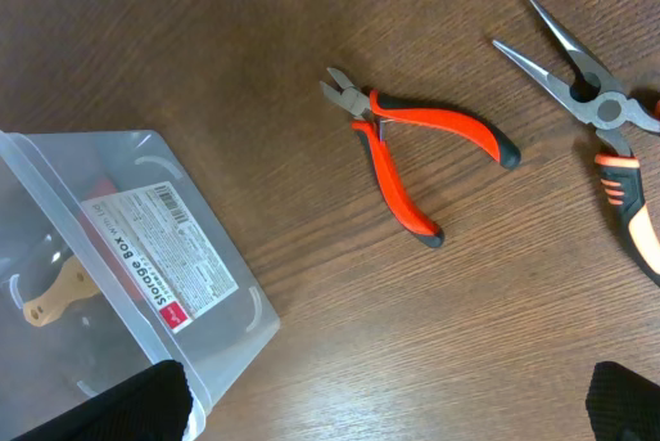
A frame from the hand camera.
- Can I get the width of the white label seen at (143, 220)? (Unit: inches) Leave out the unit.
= 3.2
